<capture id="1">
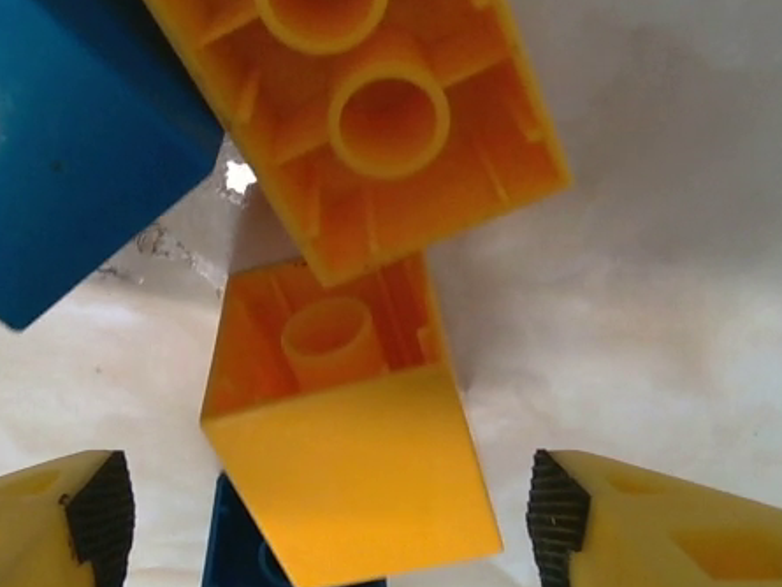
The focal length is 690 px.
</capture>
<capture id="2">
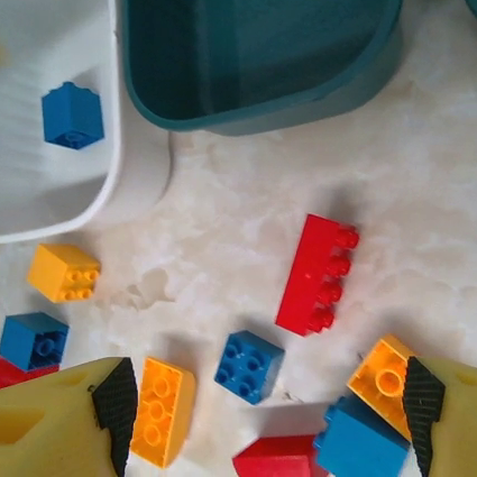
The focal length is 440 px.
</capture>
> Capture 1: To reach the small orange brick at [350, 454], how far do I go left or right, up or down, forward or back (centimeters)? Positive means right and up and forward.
[+0.2, +0.8, -0.3]
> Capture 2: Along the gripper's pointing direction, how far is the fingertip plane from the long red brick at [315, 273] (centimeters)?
12.8
